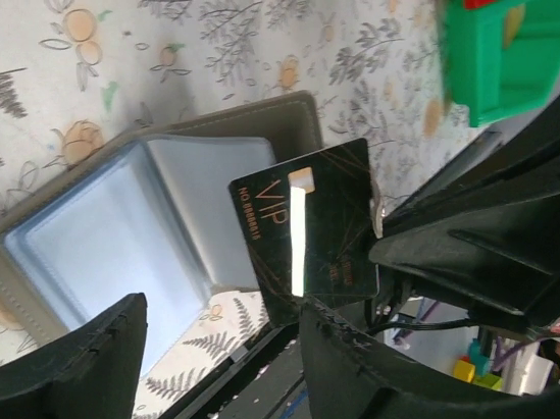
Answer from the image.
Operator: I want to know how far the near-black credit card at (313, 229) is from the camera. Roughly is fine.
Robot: 17 centimeters.
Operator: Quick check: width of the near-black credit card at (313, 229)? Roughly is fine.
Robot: 5 centimeters.
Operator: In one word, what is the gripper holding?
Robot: Card
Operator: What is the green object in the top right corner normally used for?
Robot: Holding or storing things
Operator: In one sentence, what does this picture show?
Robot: A black gripper holds a black VIP card above an open grey holder with pale bluish panels, on a surface with a plant pattern, with a green container in the corner.
